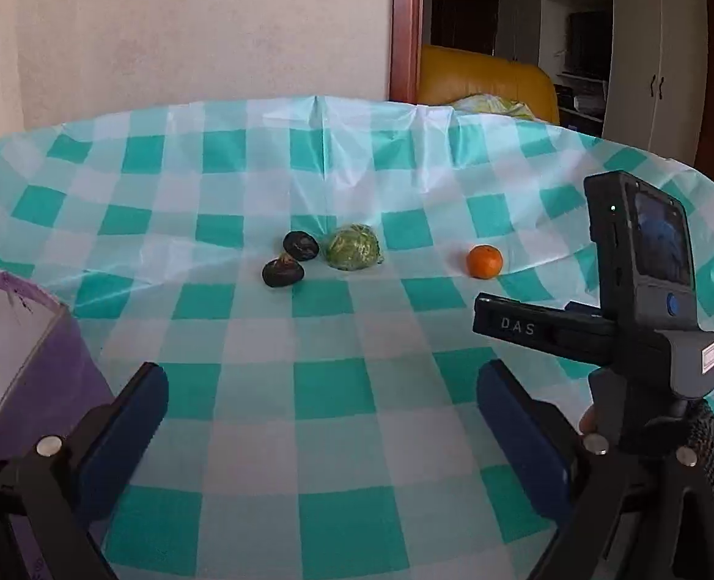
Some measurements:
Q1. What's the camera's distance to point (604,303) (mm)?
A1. Approximately 165mm

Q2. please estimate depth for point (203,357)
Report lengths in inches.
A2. Approximately 11.4in

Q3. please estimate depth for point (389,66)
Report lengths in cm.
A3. Approximately 74.1cm

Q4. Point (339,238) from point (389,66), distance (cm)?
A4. Approximately 56.0cm

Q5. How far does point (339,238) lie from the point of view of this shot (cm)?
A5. Approximately 41.1cm

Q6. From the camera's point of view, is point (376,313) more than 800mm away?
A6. No

